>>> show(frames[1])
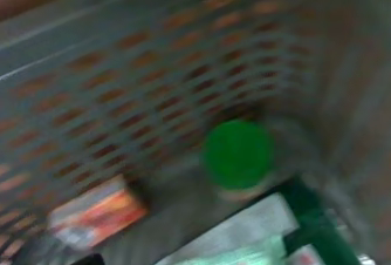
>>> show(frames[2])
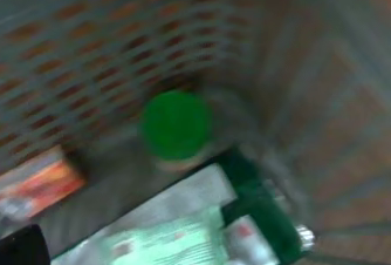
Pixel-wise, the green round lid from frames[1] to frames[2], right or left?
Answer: left
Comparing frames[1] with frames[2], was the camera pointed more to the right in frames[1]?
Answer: no
